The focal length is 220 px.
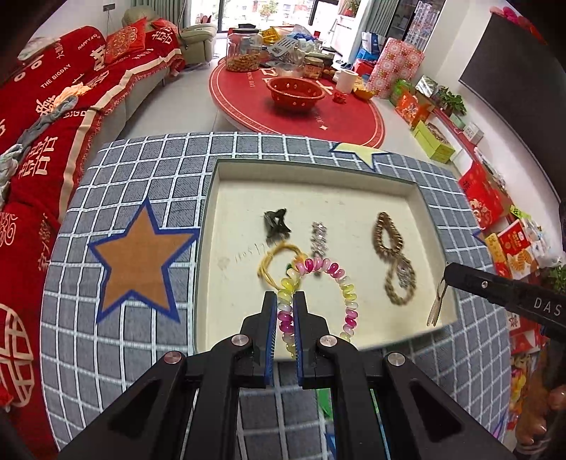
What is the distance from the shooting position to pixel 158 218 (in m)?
0.224

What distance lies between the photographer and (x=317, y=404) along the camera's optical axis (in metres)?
0.162

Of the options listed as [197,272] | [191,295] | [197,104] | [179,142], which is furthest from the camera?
[197,104]

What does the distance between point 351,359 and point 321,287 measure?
0.149 metres

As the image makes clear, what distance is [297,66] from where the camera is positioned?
71.5 cm

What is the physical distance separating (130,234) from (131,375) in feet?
0.513

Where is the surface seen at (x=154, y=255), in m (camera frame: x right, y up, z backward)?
(-0.140, -0.014, -0.204)

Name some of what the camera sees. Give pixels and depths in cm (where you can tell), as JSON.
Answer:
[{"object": "grey checked cloth", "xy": [142, 170], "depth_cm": 25.5}, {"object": "cream tray", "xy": [318, 170], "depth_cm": 25.9}, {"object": "red sofa", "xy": [55, 126]}, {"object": "red round table", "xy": [247, 100], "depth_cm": 58.3}]

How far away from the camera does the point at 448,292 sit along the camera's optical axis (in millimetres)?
215

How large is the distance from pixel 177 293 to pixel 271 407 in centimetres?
14.1

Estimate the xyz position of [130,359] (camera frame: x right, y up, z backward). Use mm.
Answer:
(-151, -114, -150)

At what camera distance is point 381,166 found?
33.4cm

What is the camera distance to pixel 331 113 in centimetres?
61.4

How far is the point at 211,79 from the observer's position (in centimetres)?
65.2

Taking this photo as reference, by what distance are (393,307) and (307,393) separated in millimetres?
132

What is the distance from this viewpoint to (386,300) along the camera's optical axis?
0.219 meters

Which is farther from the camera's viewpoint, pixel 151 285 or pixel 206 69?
pixel 206 69

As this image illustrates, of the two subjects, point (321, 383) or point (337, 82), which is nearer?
point (321, 383)
